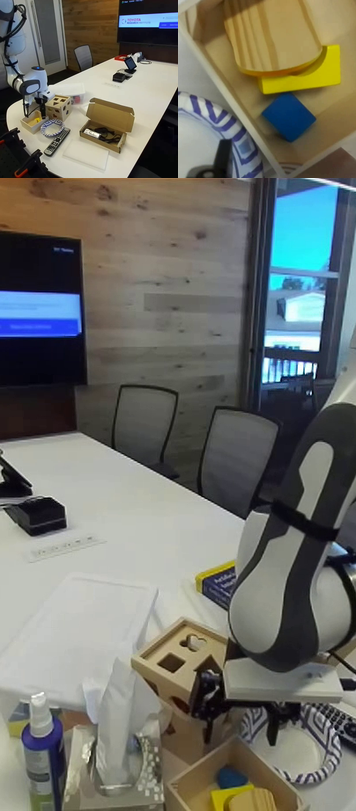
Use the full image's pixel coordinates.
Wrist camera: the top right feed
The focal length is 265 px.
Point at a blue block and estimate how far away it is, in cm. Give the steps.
Location: (289, 115)
Edges: (273, 100), (303, 132)
Size in the image = √((303 − 273)² + (132 − 100)²) = 44 px
True size ≈ 3.5 cm
Distance from the camera = focal length × true size ÷ size in the image = 265 × 3.5 ÷ 44 = 21.1 cm
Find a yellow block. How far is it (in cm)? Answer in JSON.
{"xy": [309, 75], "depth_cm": 19.7}
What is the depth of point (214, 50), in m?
0.205
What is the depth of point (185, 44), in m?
0.207
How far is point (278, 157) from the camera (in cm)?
18.1
